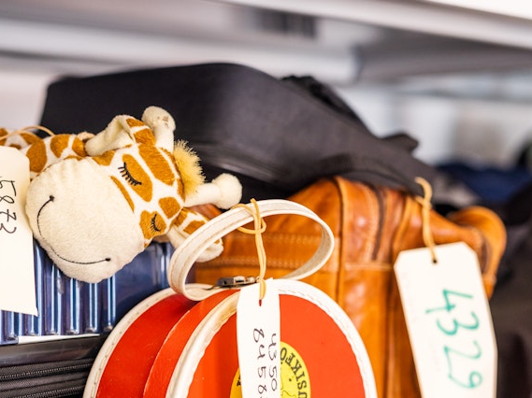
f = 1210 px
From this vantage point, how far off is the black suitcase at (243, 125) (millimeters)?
1003 millimeters
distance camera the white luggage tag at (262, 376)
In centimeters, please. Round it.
87 centimeters
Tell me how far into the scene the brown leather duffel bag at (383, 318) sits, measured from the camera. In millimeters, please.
1058 millimeters
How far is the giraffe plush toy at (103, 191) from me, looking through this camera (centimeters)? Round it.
86 centimeters
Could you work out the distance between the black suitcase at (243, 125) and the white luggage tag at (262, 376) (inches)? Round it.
9 inches
